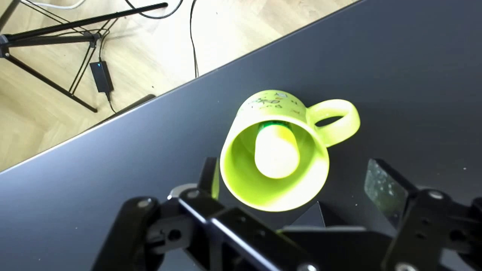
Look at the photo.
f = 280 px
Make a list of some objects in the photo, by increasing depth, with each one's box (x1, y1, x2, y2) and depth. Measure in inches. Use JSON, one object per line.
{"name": "white cylindrical object", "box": [255, 121, 300, 179], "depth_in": 7.4}
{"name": "yellow-green mug", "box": [220, 90, 360, 212], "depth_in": 9.1}
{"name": "black metal stand", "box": [0, 0, 168, 113], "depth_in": 31.8}
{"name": "black power adapter", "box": [89, 61, 116, 113], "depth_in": 42.5}

